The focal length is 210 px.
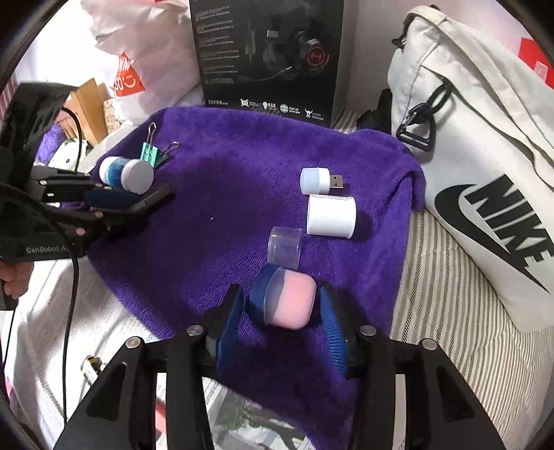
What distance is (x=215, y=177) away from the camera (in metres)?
0.193

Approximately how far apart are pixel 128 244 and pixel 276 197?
139mm

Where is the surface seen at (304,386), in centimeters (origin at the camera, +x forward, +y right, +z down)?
(9.9, 1.3, 8.6)

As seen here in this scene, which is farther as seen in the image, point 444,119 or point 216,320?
point 444,119

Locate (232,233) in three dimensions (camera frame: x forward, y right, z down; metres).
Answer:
(0.158, -0.037, -0.001)

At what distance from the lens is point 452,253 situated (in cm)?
15.0

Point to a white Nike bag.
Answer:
(485,173)

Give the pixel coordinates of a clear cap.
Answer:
(285,248)

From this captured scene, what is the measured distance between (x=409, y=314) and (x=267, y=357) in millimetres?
103

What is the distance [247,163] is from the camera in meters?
0.201

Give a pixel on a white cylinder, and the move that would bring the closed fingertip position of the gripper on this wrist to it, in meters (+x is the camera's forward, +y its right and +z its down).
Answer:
(331, 216), offset (0.007, 0.032, -0.049)

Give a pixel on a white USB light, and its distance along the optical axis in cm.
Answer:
[313,180], 16.2 cm

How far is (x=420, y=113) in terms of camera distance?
113 millimetres

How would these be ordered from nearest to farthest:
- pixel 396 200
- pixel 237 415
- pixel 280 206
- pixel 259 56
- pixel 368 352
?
1. pixel 368 352
2. pixel 237 415
3. pixel 396 200
4. pixel 280 206
5. pixel 259 56

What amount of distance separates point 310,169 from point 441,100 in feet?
0.402

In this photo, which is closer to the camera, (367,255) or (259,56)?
(367,255)

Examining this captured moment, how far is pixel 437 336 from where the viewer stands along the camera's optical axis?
4.47 inches

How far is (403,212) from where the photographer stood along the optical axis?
5.12 inches

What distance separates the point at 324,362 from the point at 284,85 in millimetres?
287

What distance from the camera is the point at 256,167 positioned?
0.198 meters

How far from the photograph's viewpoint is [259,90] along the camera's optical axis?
0.239m
